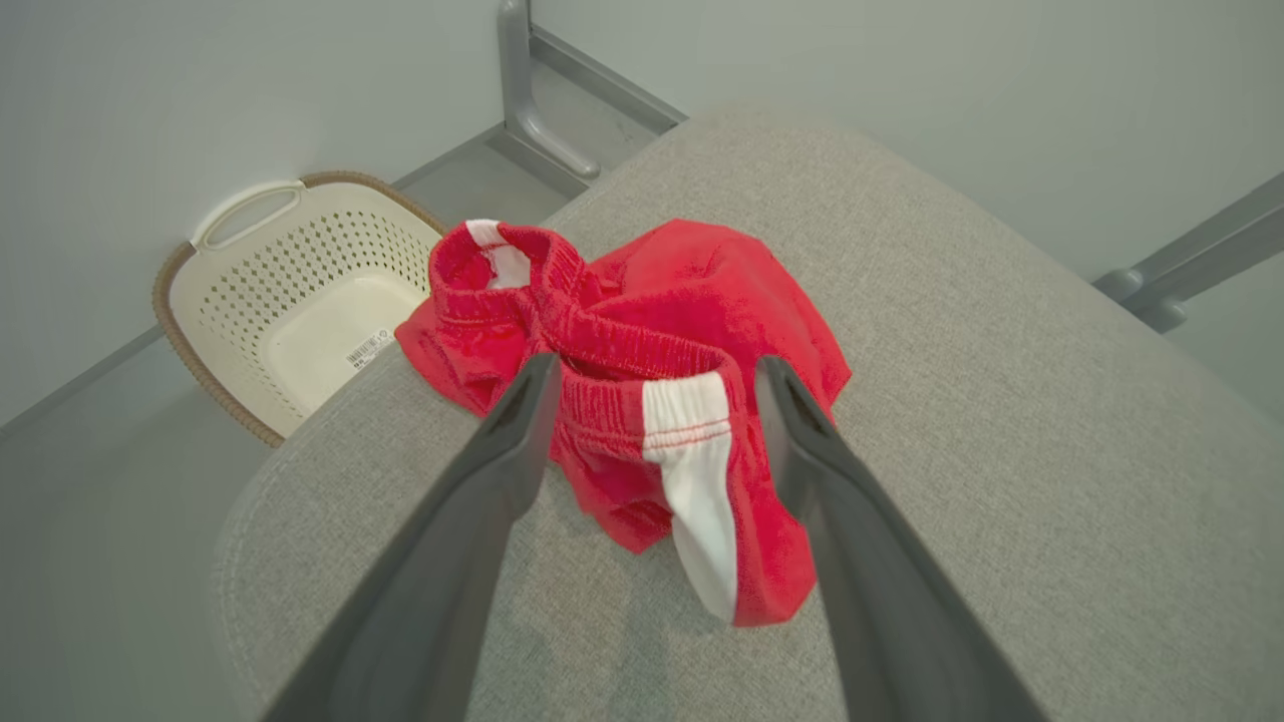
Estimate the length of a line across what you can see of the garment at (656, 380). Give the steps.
Real span ≈ 12.0 cm
Opposite edges: (570, 481), (767, 250)
Apparent span = sqrt((767 - 570)^2 + (481 - 250)^2) = 304 px
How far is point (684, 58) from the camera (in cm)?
74.2
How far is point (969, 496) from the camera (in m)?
0.239
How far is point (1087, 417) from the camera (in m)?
0.277
